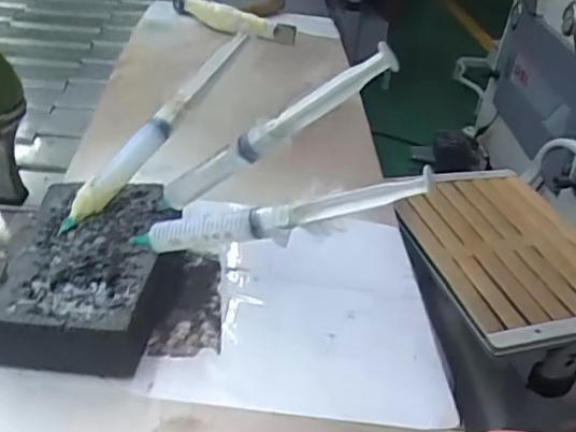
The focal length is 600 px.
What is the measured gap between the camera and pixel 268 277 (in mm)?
368

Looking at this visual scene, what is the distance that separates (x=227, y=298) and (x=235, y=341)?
3.3cm

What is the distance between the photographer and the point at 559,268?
861mm

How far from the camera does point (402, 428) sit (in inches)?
11.69

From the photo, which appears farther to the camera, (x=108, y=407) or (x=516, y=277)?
(x=516, y=277)

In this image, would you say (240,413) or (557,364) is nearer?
(240,413)

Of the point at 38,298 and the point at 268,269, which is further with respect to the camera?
the point at 268,269

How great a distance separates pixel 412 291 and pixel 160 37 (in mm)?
475

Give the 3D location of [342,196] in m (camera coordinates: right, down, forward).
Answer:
(0.025, -0.009, 0.279)

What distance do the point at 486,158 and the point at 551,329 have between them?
1.293m

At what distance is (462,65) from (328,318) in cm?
236.0

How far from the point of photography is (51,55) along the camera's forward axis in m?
0.786

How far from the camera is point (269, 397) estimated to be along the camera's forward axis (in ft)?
0.997

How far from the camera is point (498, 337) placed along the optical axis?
73.4cm

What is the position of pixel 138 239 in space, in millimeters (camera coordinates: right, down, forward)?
(-85, 13, 341)

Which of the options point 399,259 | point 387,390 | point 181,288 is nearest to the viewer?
point 387,390

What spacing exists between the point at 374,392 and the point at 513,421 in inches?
29.00

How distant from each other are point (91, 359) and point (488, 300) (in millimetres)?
625

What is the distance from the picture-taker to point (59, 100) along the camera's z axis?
681 millimetres

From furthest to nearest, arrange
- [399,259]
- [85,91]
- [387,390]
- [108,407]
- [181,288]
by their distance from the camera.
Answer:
[85,91]
[399,259]
[181,288]
[387,390]
[108,407]

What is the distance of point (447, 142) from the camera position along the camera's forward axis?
189.5 cm

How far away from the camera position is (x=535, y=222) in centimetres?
94.6

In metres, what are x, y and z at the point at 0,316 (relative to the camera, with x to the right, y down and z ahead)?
(-0.136, 0.048, 0.285)
